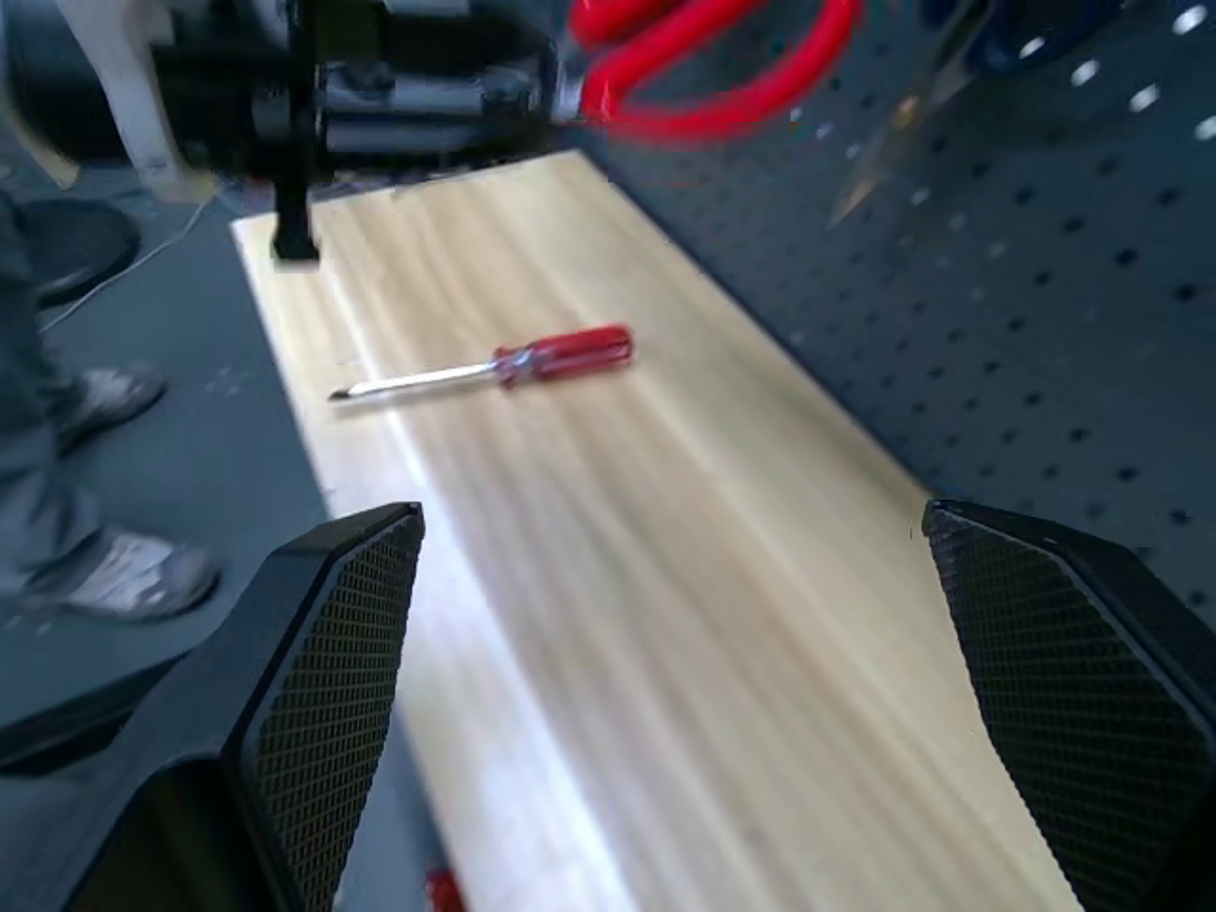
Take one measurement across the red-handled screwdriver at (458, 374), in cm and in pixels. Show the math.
Physical size ≈ 18.3 cm
Endpoints: (331, 398), (632, 343)
Size in the image = √((632 − 331)² + (398 − 343)²) = 306 px
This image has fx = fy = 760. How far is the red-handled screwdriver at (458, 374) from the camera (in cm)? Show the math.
Distance = focal length × physical size / size in the image = 760 × 18.3 / 306 = 45.5 cm
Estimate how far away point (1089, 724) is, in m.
0.07
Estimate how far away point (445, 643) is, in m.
0.34
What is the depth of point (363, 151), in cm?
23.3
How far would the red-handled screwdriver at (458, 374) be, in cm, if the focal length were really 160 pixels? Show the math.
Distance = focal length × physical size / size in the image = 160 × 18.3 / 306 = 9.6 cm
